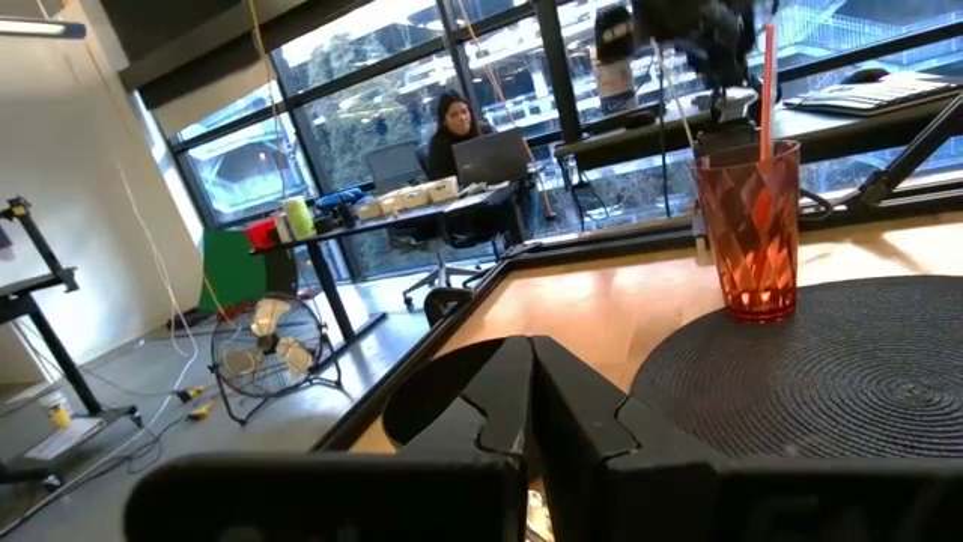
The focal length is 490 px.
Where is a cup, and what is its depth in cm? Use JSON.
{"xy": [747, 187], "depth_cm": 43.1}
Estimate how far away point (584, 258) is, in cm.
81.5
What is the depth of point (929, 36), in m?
2.549
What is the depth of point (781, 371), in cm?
39.7
